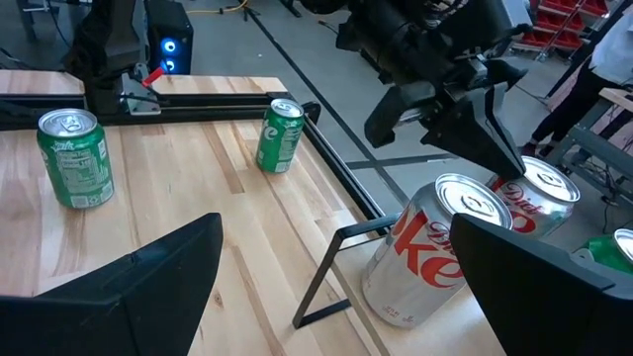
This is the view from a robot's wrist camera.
Question: Along the line the hand is pointing, how far ahead of the fingertips does the white canned beverage at <411, 275> lie? In millimeters, please.
Answer: 88 mm

Question: Quick one: is the white canned beverage at <411, 275> leftward of the tool tip? Write 1 for yes and 0 for no.
Answer: 0

Question: On which side, left or right, of the fingers is the green can at <71, 134>?
Answer: left

Question: Work out how far the green can at <71, 134> is from the camera's viewpoint. In millimeters, please.
Answer: 348 mm

